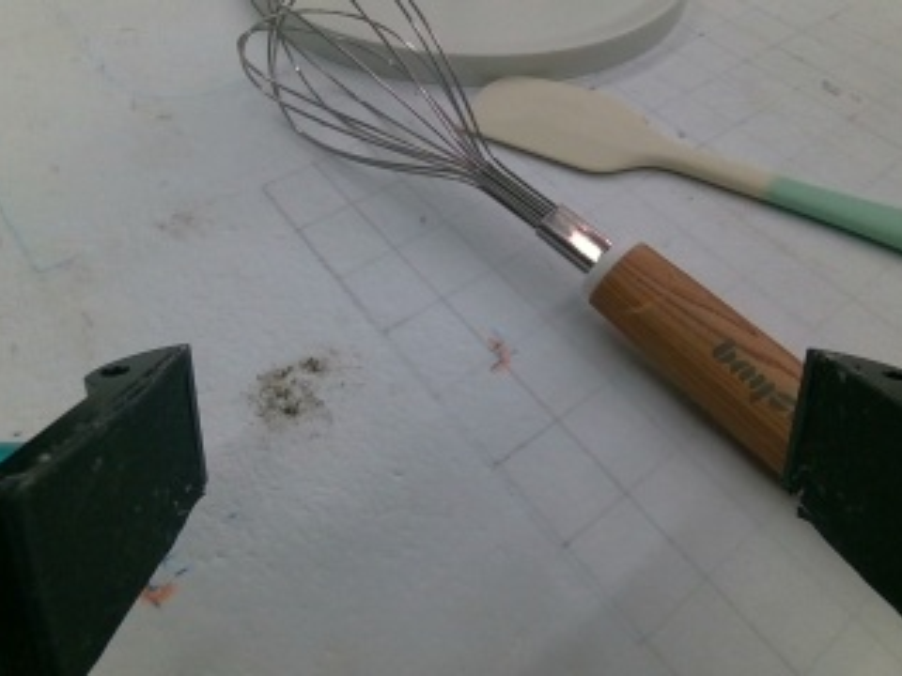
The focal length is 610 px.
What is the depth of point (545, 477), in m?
0.14
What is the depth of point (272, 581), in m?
0.13
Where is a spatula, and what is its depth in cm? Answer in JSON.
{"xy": [556, 119], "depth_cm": 21.8}
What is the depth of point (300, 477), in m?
0.14
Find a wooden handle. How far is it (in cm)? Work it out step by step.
Pixel: (714, 356)
Opposite edges: (676, 385), (738, 316)
Size in the image = sqrt((738 - 676)**2 + (385 - 316)**2) = 93 px
Real size ~ 2.2 cm
Depth = focal length * real size / size in the image = 610 * 2.2 / 93 = 14.4 cm
